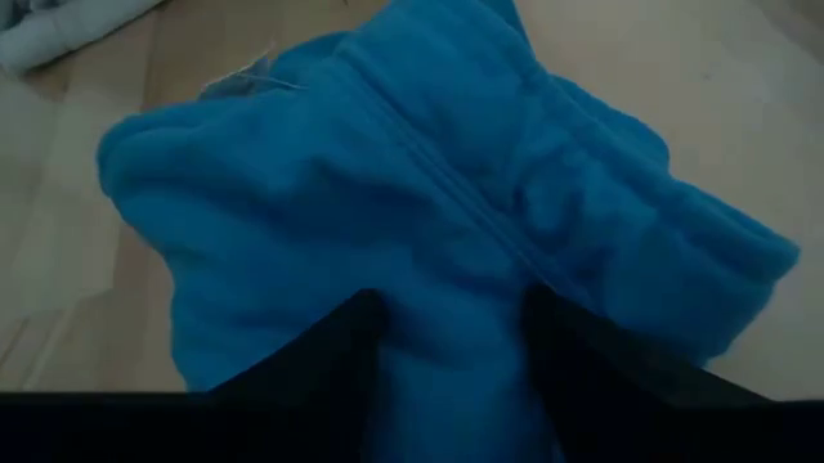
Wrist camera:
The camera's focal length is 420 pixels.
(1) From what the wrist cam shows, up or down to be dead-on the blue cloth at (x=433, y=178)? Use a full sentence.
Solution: To point straight at the blue cloth, the robot's hand shifts in its camera picture up.
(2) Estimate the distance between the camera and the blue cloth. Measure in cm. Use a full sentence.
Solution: The blue cloth appears at a camera distance of 10.6 cm.
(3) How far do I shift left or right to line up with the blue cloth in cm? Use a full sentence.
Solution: To be in line with the blue cloth, the fingertips should slide 0.6 cm to the left.
